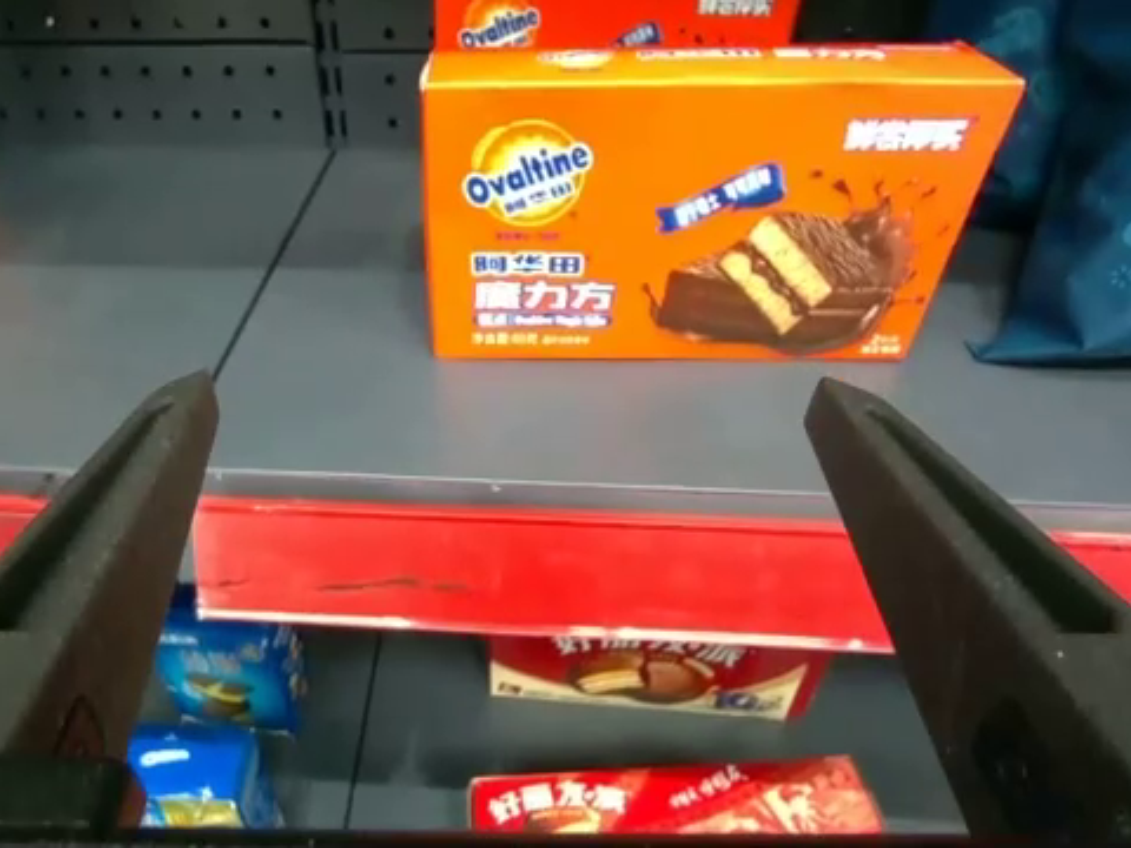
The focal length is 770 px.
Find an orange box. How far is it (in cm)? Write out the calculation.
Location: (698, 201)
Endpoints: (425, 202), (969, 202)
Apparent span = 969 - 425 = 544 px
Real span ≈ 17.8 cm
Distance = focal length · real span / apparent span = 770 · 17.8 / 544 = 25.2 cm
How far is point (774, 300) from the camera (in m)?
0.276
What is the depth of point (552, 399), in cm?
27.8
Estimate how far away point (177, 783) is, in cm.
45.7
